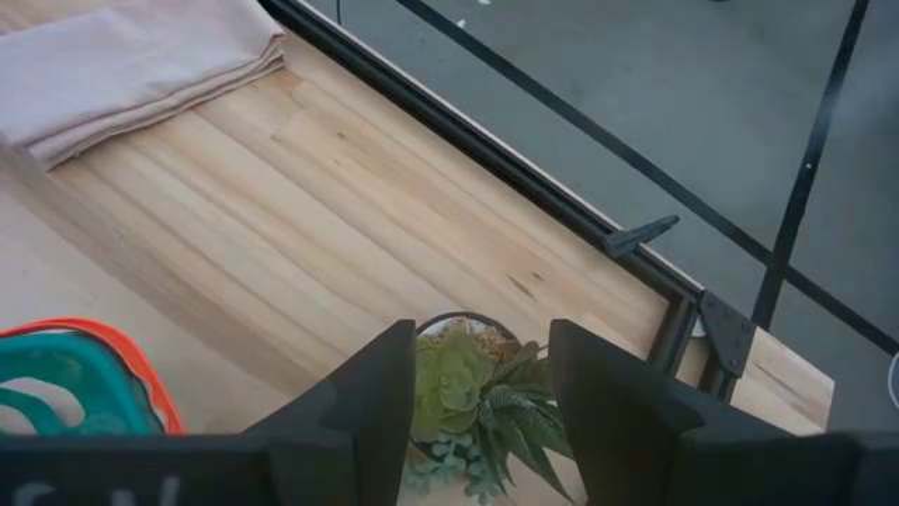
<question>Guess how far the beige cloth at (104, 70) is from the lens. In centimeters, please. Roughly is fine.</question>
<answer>37</answer>
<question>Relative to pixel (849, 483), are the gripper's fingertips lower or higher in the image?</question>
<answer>higher</answer>
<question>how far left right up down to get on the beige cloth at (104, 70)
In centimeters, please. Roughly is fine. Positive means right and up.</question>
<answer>[-30, +7]</answer>
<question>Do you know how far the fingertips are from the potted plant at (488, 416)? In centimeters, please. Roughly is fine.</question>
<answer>19</answer>
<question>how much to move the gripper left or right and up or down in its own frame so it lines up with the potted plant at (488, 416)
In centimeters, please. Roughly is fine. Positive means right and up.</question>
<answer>[+1, -13]</answer>
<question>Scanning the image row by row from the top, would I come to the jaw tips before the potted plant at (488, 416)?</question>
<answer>yes</answer>
